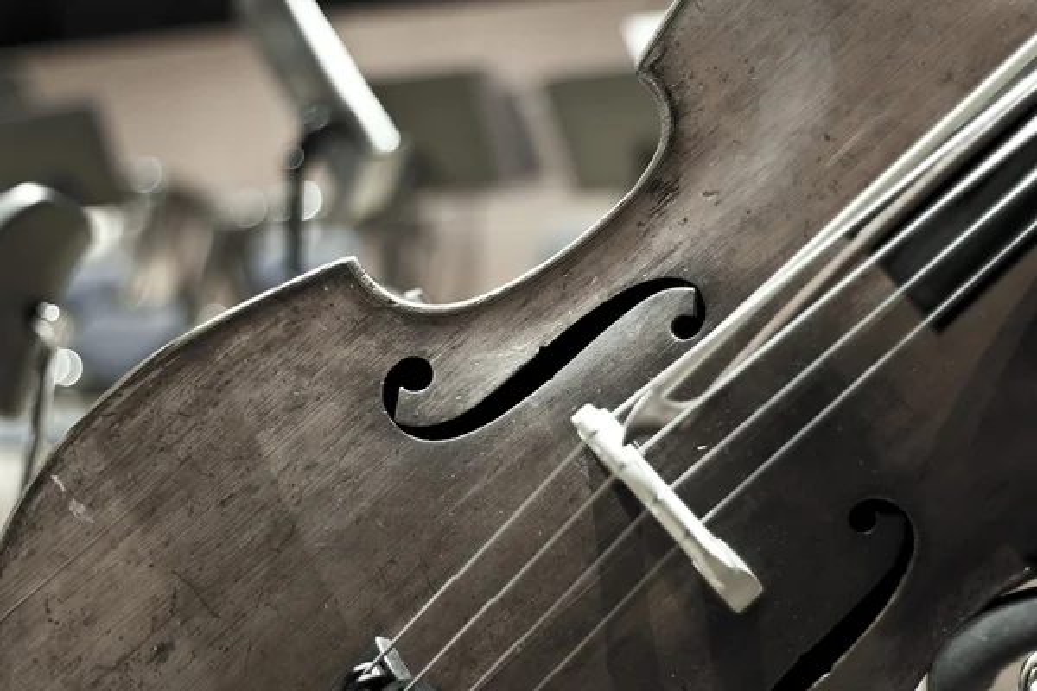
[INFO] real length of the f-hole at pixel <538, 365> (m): 0.200
